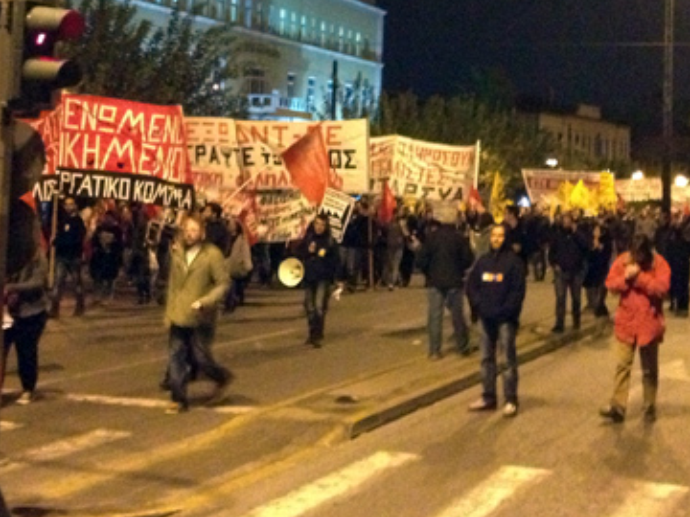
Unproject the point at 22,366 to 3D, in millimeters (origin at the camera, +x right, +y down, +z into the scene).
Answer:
(-3042, 1018, 12354)

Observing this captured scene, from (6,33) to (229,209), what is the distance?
15.0 meters

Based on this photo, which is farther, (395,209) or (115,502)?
(395,209)

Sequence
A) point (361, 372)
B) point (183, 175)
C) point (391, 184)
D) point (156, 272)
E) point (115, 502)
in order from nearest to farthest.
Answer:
point (115, 502)
point (361, 372)
point (183, 175)
point (156, 272)
point (391, 184)

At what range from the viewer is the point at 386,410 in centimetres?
1191

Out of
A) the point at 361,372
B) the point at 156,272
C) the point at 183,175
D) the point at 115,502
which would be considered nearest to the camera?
the point at 115,502

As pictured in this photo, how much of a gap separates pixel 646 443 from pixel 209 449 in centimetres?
372

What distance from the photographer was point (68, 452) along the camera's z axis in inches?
402

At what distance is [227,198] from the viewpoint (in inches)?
898

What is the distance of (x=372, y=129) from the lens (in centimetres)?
4563

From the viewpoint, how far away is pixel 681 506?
882 cm

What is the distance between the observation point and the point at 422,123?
5135 centimetres

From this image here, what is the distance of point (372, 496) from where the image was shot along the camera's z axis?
898 centimetres

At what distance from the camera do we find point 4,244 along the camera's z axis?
7.50 m

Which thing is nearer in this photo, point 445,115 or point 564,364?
point 564,364

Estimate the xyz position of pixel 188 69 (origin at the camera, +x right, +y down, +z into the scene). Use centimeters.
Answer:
(-370, -448, 3080)

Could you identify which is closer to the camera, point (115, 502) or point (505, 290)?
point (115, 502)

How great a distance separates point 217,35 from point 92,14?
4484 mm

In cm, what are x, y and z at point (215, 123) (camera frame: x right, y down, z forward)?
(-230, -240, 2311)

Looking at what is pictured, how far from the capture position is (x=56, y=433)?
36.1 feet

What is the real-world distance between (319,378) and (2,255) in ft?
23.4

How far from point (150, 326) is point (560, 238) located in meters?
6.36

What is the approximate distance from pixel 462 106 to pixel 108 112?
39.8 m
